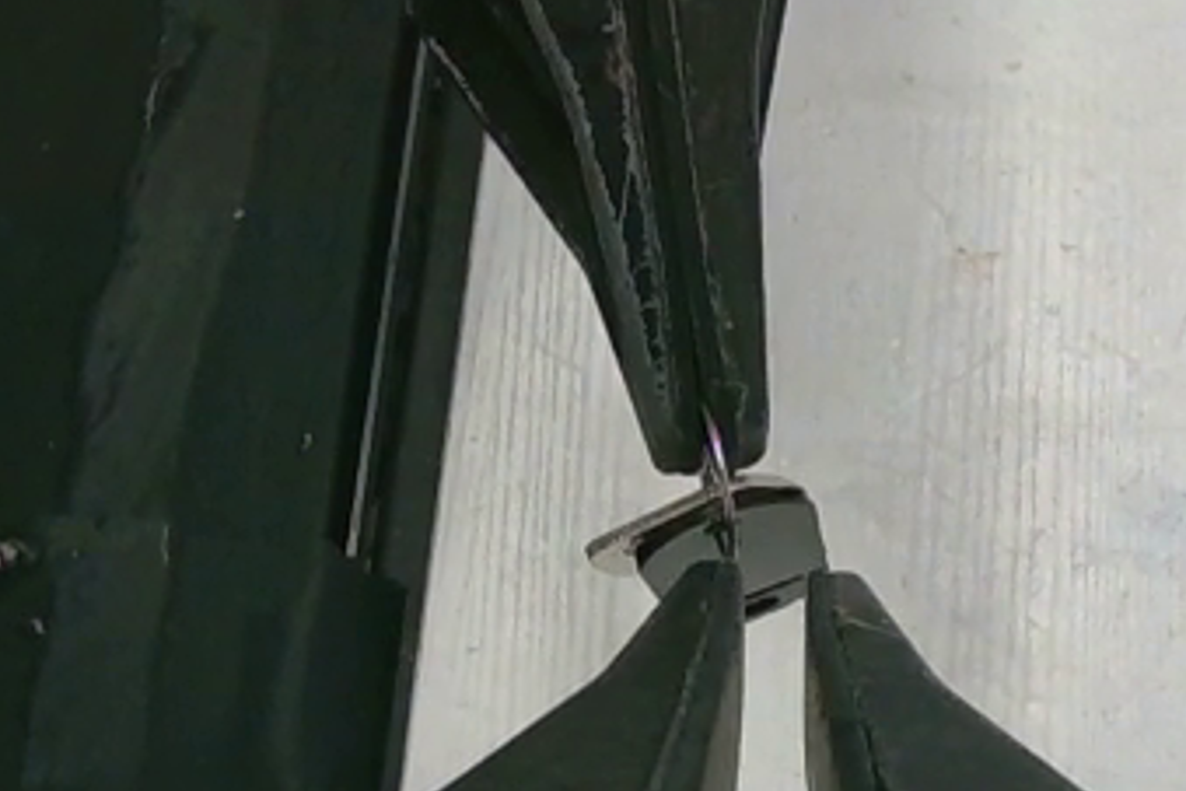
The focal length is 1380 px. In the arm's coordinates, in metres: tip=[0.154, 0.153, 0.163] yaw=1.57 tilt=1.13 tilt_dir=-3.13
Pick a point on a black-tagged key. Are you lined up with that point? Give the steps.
Black-tagged key: at (778, 526)
Where the gripper would land if lowered straight down: (772, 622)
Offset right in the picture ≈ 0.000 m
Offset up in the picture ≈ 0.010 m
Picture right, in the arm's axes = (cos(yaw), sin(yaw)) = (cos(1.57), sin(1.57)) = (0.001, 1.000)
Picture up, in the arm's axes = (-sin(yaw), cos(yaw)) = (-1.000, 0.001)
Move = offset right * picture right + offset up * picture up = 0.000 * (0.001, 1.000) + 0.010 * (-1.000, 0.001) = (-0.010, 0.000) m
New position = tip + move = (0.154, 0.153) + (-0.010, 0.000) = (0.144, 0.153) m
Length of the move = sqrt((-0.010)^2 + 0.000^2) = 0.010 m
Lined up (within 0.02 m)? 0.010 < 0.02, so yes
